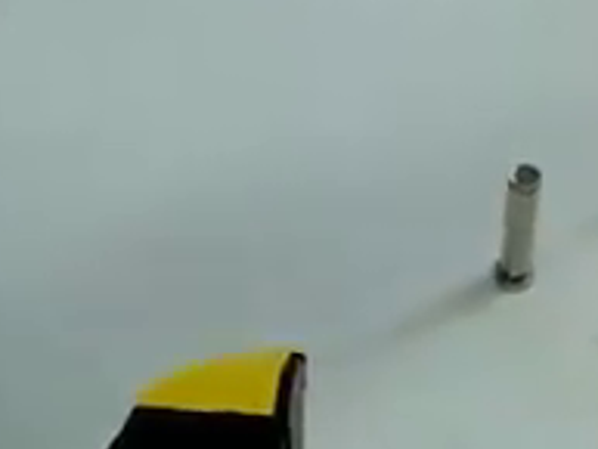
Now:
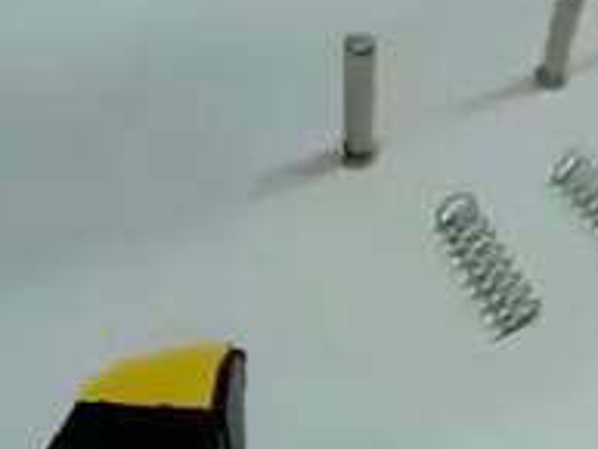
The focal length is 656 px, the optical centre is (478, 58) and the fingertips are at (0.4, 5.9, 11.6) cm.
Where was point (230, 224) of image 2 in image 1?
[398, 360]
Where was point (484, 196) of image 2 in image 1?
out of view
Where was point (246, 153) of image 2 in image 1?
[380, 281]
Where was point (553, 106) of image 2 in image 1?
out of view
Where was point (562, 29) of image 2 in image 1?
out of view
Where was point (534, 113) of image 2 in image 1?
out of view
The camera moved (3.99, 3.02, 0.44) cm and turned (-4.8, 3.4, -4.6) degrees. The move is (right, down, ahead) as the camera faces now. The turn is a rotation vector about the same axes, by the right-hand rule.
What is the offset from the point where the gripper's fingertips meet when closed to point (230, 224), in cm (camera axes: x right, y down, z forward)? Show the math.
Same point in image 1: (398, 360)
Lens distortion: too large to triangulate
Depth by eye ≈ 22.5 cm
Right of the camera ≈ -9.2 cm
Down from the camera ≈ 6.1 cm
Offset = (right, down, depth) - fingertips = (-9.2, 6.1, 22.5) - (0.4, 5.9, 11.6) = (-9.6, 0.2, 10.9) cm
Between the fingers? no
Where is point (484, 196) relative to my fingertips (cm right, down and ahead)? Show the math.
Same point in image 1: out of view, so can't triangulate
Depth by eye ≈ 25.3 cm
Right of the camera = (x - centre x) × depth / focal length = (484 - 478) × 25.3 / 656 = 0.2 cm
Down from the camera = (y - centre y) × depth / focal length = (196 - 58) × 25.3 / 656 = 5.3 cm
Offset = (right, down, depth) - fingertips = (0.2, 5.3, 25.3) - (0.4, 5.9, 11.6) = (-0.2, -0.6, 13.7) cm
Between the fingers? no
